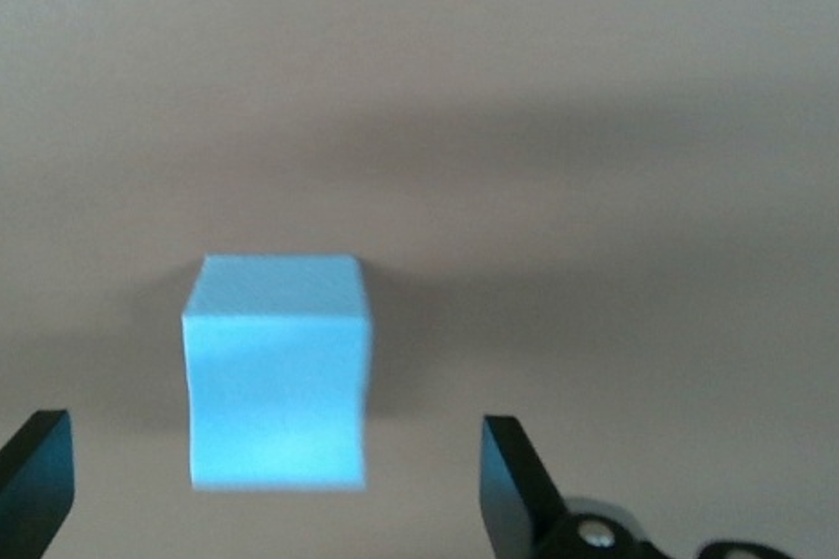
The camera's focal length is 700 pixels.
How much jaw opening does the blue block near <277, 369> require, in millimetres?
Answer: 57 mm
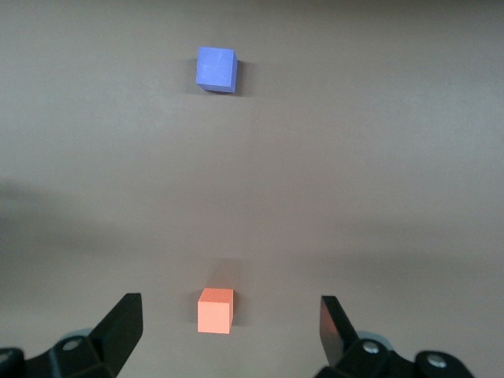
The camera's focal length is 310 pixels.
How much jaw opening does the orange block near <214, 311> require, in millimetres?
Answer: 69 mm
